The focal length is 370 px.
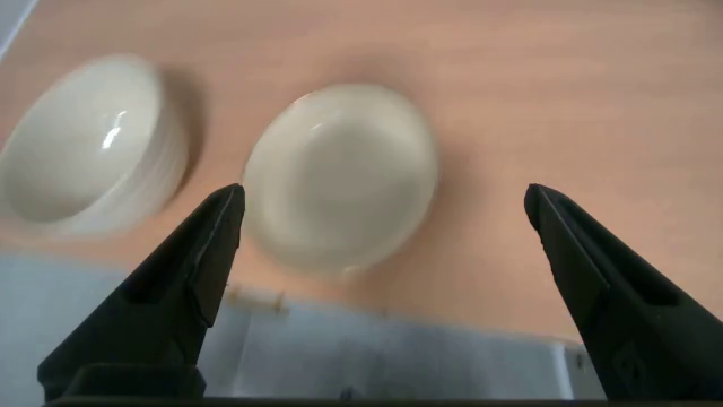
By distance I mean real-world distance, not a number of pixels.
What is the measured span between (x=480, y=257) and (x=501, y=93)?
12.4 cm

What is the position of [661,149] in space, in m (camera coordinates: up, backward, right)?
(0.032, -0.228, 0.184)

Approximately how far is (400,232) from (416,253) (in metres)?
0.017

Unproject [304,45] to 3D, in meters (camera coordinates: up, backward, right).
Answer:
(0.142, -0.340, -0.051)

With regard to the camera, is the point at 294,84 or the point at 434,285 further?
the point at 294,84

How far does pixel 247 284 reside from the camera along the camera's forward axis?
0.254 metres

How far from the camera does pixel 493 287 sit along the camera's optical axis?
0.218 meters

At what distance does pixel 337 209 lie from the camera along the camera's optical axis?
26.2 centimetres

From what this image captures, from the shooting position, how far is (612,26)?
0.273m

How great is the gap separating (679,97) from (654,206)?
0.080 m

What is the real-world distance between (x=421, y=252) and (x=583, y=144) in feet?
0.413

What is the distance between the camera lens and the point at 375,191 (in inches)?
10.27

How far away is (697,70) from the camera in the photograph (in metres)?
0.244

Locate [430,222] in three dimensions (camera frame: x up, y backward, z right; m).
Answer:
(-0.013, -0.243, 0.046)

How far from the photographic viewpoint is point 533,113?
25.8 centimetres

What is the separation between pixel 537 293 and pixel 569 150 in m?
0.096

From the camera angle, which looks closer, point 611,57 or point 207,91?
point 611,57

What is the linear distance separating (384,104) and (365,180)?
0.198 ft

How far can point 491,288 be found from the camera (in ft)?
0.715

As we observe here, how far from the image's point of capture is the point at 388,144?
0.275m
